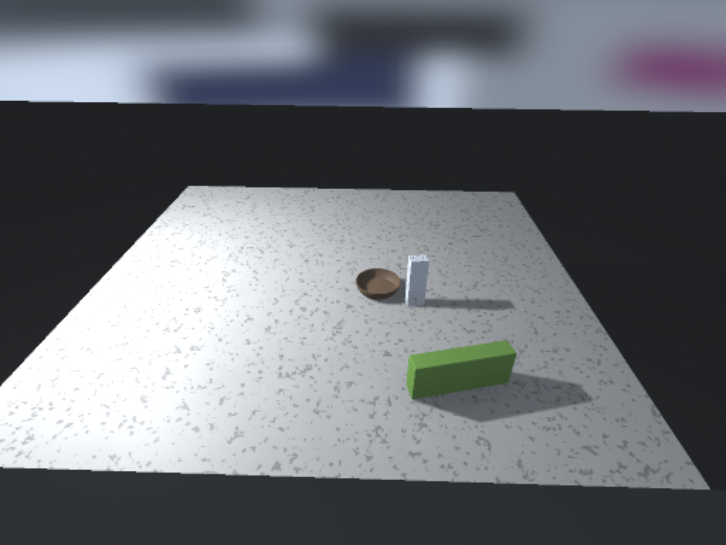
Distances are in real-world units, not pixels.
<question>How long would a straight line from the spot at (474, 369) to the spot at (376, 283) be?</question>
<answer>around 26 cm</answer>
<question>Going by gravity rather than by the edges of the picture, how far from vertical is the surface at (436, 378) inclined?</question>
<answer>around 0°</answer>
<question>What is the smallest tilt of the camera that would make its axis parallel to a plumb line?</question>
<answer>around 56°</answer>
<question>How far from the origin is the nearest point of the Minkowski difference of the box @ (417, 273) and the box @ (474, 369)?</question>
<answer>around 15 cm</answer>
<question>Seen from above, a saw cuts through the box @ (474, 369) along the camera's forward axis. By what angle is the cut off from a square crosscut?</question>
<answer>around 12°</answer>
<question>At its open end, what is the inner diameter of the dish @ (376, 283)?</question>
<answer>around 7 cm</answer>
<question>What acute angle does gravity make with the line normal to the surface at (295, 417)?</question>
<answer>around 0°</answer>
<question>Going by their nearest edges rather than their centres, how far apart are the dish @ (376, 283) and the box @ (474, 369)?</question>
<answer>around 17 cm</answer>
